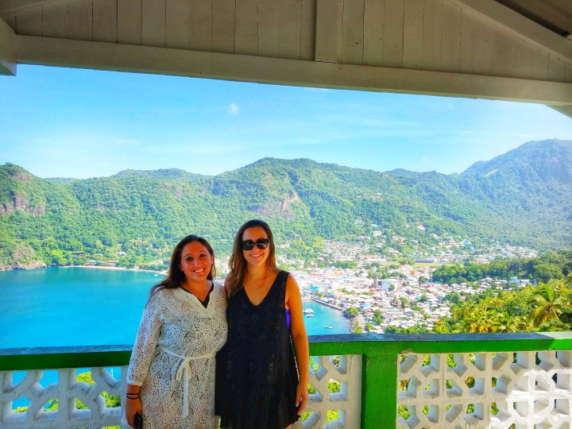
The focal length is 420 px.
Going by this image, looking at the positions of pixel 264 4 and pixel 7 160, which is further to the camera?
pixel 7 160

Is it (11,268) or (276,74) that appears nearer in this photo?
(276,74)

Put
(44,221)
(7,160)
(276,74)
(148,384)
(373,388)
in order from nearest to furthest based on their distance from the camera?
(148,384), (373,388), (276,74), (44,221), (7,160)

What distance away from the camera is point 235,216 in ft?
102

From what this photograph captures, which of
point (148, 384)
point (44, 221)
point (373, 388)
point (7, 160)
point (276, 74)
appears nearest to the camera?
point (148, 384)

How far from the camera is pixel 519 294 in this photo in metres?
26.6

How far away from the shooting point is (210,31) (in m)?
2.40

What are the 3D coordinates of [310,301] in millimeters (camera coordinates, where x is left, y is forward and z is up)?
(-1707, 29859, -6130)

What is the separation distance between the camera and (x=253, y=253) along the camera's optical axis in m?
1.55

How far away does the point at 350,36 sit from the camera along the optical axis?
253 centimetres

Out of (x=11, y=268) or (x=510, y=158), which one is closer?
(x=11, y=268)

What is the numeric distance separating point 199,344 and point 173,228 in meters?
30.6

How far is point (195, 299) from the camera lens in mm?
1497

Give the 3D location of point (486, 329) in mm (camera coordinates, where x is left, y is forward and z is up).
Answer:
(-10444, 22062, -5977)

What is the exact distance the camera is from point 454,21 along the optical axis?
8.73ft

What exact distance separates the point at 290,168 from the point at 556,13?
3340cm

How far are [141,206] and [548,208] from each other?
31980 millimetres

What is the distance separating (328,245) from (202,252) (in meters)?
30.8

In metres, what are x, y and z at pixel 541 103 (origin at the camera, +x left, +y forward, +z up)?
(-1.65, 2.73, 0.72)

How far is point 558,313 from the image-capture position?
2259 cm

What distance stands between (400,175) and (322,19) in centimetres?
3809

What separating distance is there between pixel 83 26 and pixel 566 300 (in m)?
26.9

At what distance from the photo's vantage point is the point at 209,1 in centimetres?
240
